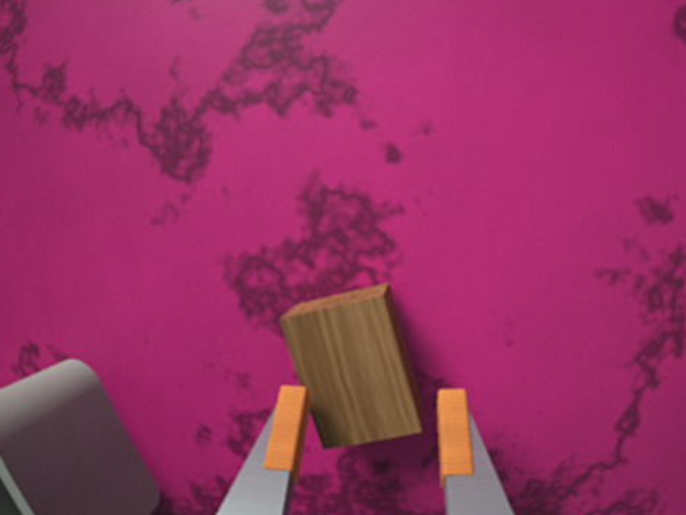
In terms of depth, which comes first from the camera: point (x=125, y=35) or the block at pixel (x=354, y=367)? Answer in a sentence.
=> The block at pixel (x=354, y=367) is closest.
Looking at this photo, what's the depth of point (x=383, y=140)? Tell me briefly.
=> 154 mm or so.
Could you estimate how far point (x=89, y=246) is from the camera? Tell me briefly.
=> Depth: 180 mm.
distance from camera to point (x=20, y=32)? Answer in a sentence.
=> It's 177 mm away.
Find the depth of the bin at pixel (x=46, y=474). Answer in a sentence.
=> It's 139 mm away.
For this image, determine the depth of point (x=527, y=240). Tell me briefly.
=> Somewhere near 150 mm.
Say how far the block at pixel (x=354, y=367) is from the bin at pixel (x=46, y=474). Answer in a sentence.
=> It comes to 118 mm.
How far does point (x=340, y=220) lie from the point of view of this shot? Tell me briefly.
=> About 160 mm.
